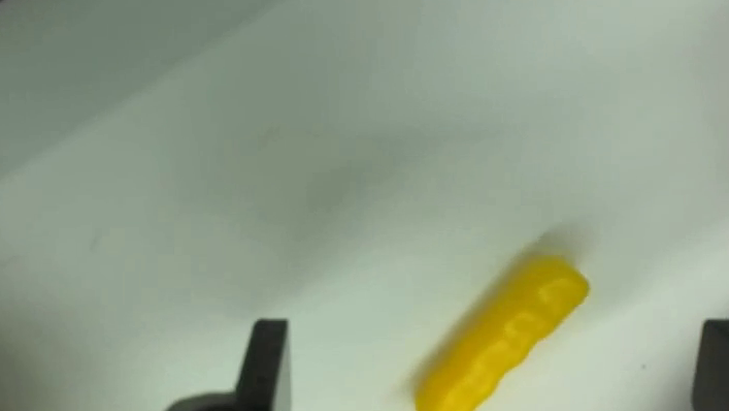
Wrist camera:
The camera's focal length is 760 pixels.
Camera-to-toy fry at x=500, y=348 range? 185 mm.
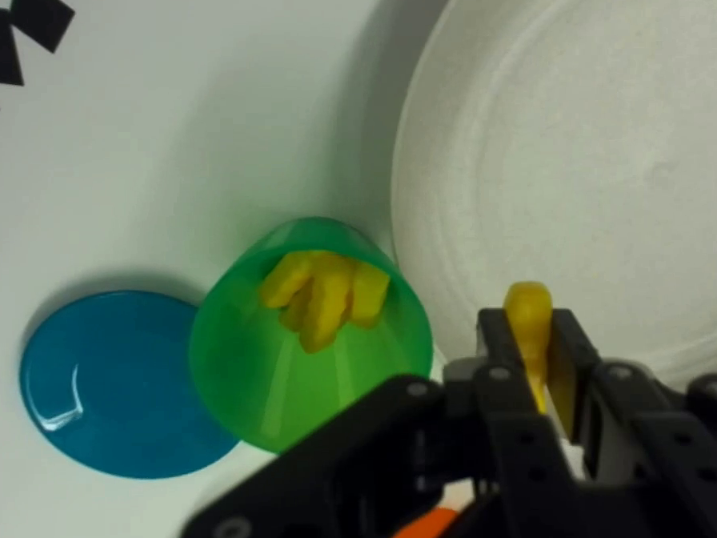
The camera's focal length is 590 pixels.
Camera-to-green cup at x=276, y=377 range? 231 mm.
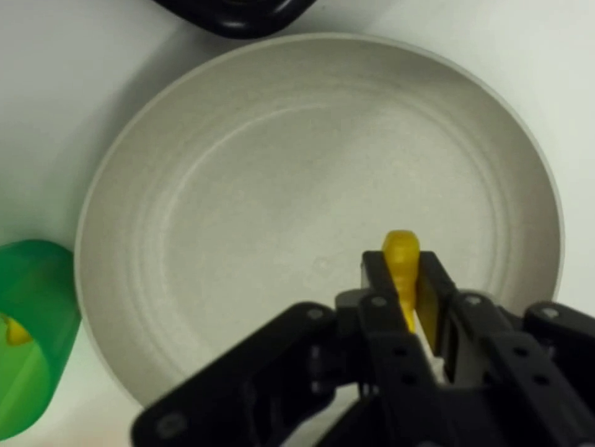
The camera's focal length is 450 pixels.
Camera-to-spot at x=248, y=136 range? 231 mm.
